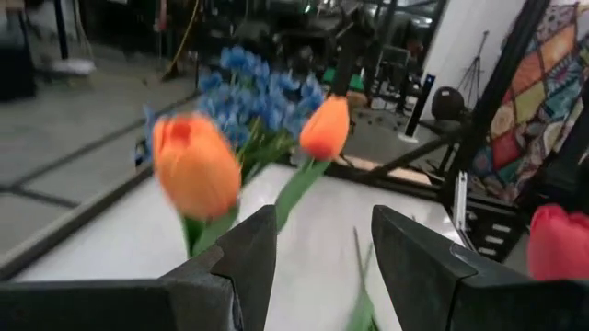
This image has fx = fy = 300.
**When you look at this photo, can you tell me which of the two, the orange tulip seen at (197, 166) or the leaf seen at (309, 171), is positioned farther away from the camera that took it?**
leaf

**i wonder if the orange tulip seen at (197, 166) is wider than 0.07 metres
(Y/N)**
N

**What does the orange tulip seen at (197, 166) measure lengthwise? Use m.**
0.044

